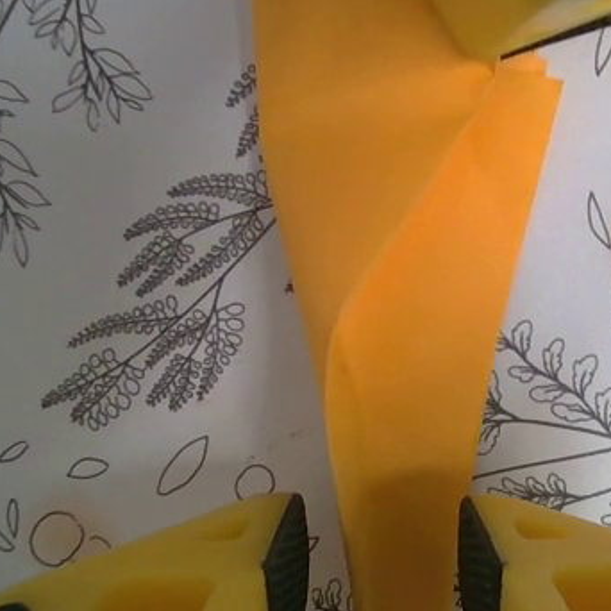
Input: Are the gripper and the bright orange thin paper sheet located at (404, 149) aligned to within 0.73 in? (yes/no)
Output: No
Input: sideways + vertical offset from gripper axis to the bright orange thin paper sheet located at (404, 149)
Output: Right 0.1 in, up 1.7 in
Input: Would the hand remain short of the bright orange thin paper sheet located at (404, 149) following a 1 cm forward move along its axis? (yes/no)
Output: Yes
